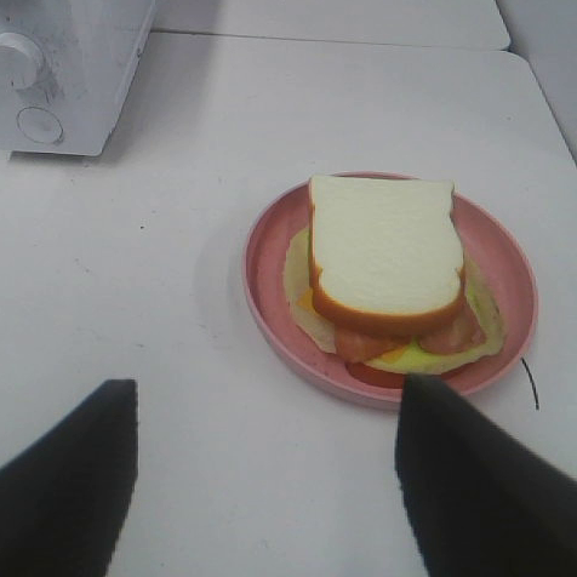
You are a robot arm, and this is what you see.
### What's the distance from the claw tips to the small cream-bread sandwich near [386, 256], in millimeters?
296 mm

